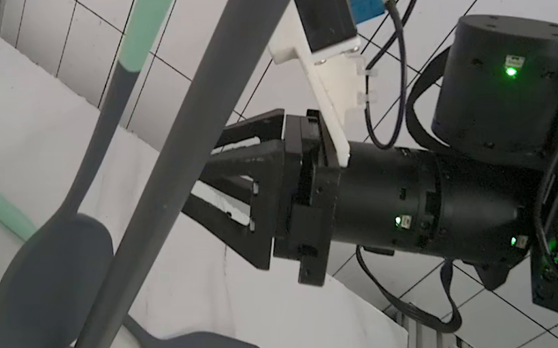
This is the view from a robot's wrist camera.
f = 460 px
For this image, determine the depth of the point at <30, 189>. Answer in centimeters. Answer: 44.6
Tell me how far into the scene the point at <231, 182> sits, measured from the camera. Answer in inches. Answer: 10.2
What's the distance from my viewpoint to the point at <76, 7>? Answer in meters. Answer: 0.584
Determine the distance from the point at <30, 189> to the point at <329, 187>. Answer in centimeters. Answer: 35.1
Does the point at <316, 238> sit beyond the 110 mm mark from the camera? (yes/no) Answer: yes
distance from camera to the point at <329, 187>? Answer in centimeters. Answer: 24.2
